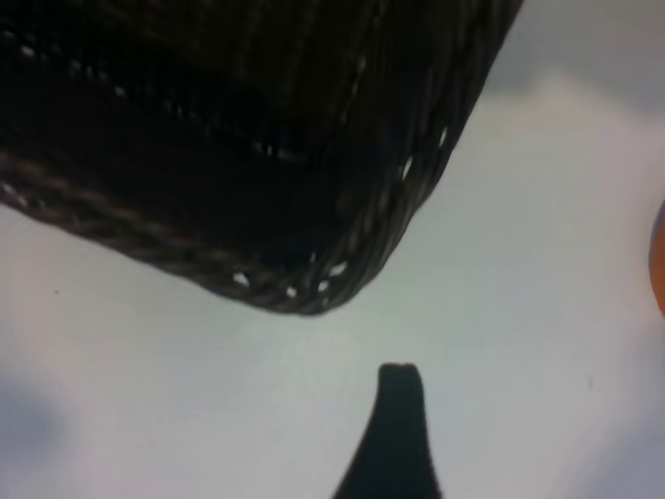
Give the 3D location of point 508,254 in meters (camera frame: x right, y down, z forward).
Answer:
(0.091, 0.009, 0.282)

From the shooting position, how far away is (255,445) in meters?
0.31

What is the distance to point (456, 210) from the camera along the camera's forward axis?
0.934 ft

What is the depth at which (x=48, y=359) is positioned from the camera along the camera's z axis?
0.32 metres

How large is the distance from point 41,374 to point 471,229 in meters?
0.27

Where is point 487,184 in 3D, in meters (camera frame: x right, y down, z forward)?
(0.080, -0.028, 0.282)

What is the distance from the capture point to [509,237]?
0.924 ft

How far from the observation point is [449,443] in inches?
11.53

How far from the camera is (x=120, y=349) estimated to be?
0.32 metres

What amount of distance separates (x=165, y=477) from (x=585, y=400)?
0.788 feet

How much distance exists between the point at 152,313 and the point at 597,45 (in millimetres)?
279

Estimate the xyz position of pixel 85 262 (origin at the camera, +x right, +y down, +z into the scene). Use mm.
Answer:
(-146, 14, 314)

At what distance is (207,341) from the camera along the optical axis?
12.11 inches

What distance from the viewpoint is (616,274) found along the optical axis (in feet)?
0.90

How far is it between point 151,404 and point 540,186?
251 millimetres

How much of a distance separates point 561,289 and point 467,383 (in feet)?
0.23

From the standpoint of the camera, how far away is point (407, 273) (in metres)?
0.29

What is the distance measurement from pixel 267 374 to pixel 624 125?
23.0 centimetres
